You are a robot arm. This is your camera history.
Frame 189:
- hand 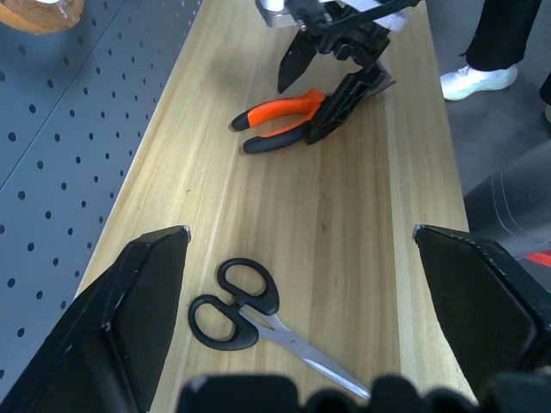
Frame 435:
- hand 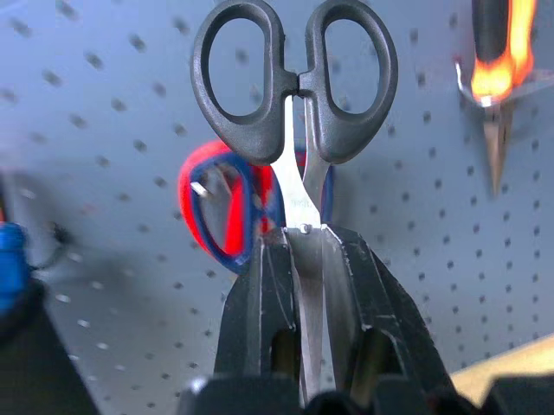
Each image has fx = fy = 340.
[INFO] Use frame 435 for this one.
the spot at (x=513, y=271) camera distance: 29.6 cm
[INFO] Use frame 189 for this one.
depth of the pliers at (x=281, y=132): 29.7 cm
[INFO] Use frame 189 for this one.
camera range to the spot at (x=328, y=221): 26.5 cm
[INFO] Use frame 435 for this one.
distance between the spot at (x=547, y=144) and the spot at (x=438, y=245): 10.6 cm
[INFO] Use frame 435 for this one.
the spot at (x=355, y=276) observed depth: 7.4 cm
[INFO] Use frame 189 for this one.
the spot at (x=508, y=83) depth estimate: 111.7 cm
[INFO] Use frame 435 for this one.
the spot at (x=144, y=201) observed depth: 22.9 cm
